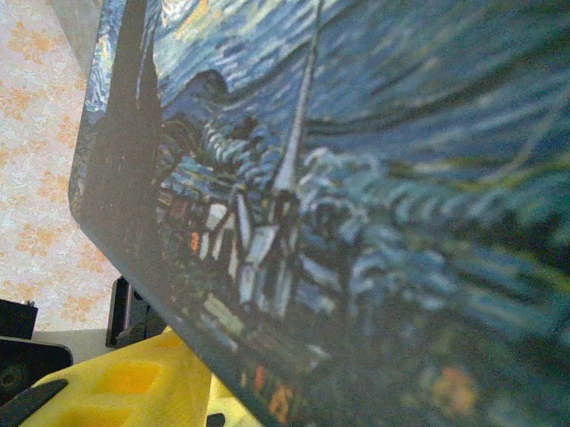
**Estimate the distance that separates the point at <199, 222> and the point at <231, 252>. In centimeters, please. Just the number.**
1

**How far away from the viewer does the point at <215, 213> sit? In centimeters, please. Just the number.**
7

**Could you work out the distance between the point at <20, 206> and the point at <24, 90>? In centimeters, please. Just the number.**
18

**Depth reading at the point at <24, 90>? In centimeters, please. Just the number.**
54

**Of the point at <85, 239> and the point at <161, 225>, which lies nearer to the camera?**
point at <161, 225>

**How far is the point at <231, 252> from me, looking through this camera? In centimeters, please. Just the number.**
6

